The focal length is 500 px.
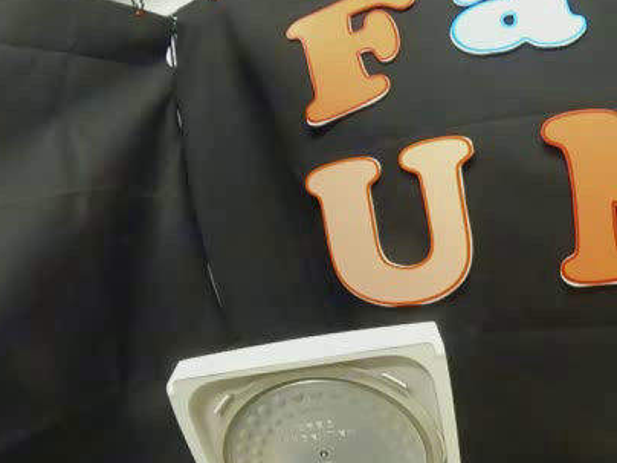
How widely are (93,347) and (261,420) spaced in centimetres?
53.2

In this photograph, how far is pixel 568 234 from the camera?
67.1cm

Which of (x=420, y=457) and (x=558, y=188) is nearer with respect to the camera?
(x=420, y=457)

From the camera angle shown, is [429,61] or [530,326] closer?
[530,326]

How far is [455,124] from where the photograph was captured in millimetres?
800

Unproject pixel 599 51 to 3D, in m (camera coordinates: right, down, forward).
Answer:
(0.425, -0.365, 0.647)

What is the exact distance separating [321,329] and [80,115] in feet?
2.444

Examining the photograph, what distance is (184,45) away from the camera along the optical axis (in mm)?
1234

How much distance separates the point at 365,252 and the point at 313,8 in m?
0.646

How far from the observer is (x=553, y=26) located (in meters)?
0.693

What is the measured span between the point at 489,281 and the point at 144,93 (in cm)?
93.3

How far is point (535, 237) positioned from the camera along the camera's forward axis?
70.5cm

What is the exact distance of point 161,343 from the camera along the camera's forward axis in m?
0.942

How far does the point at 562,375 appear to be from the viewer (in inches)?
26.06

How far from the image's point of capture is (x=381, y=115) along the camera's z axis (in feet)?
2.934

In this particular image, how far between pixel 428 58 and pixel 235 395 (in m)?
0.730

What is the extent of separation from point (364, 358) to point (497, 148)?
0.533 m

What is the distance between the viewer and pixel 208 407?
40.7cm

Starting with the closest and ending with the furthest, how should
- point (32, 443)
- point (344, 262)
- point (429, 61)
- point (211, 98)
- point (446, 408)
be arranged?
point (446, 408) → point (32, 443) → point (429, 61) → point (344, 262) → point (211, 98)

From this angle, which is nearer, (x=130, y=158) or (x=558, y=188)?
(x=558, y=188)

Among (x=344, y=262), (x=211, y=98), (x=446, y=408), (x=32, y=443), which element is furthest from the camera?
(x=211, y=98)

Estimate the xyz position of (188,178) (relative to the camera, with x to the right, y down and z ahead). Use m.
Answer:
(-0.292, -0.156, 1.163)

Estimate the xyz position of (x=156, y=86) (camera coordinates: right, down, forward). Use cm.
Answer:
(-40.1, -43.1, 116.5)
